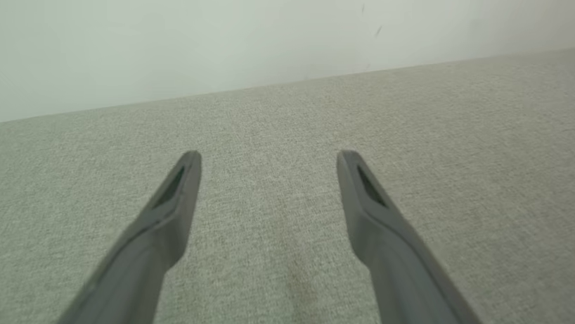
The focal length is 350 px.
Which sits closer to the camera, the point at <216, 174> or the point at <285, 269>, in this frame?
The point at <285, 269>.
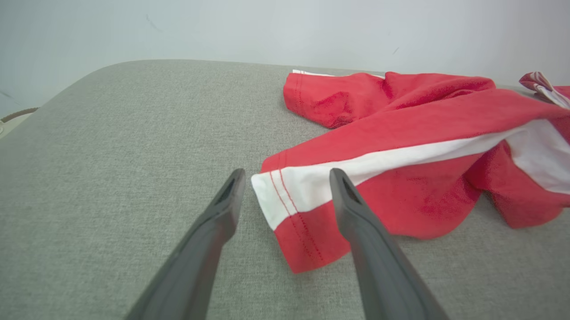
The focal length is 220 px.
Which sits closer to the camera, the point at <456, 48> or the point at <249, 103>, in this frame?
The point at <249, 103>.
